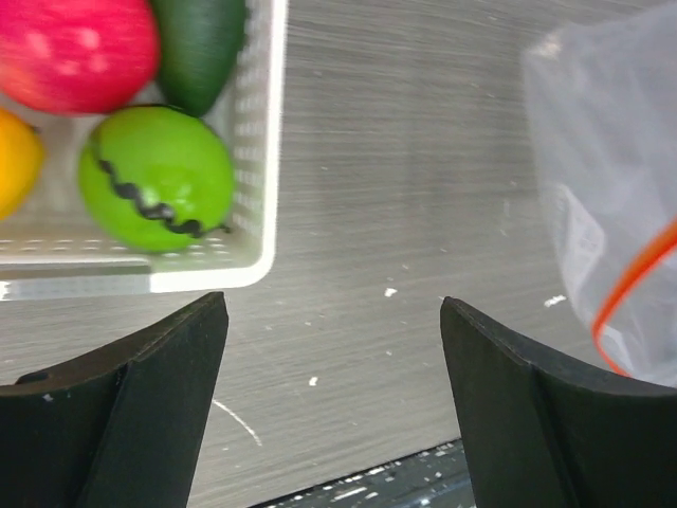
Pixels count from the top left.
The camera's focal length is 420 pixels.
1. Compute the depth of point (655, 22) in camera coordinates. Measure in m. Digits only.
0.449
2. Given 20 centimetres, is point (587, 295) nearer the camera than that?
no
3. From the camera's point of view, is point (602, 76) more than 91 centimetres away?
no
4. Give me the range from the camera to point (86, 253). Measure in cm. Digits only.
23.6
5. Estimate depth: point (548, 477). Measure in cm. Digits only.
7.4
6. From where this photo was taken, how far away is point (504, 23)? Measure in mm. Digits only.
368
